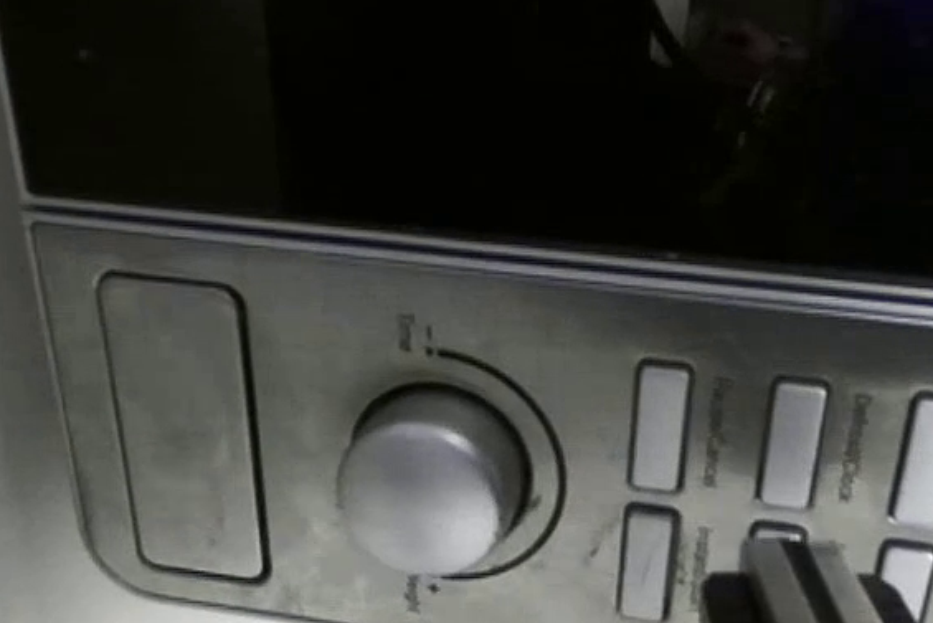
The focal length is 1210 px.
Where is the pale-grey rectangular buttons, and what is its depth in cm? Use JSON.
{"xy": [791, 445], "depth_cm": 19.8}
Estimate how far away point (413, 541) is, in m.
0.211
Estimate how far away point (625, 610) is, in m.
0.220
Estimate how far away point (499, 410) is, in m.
0.209
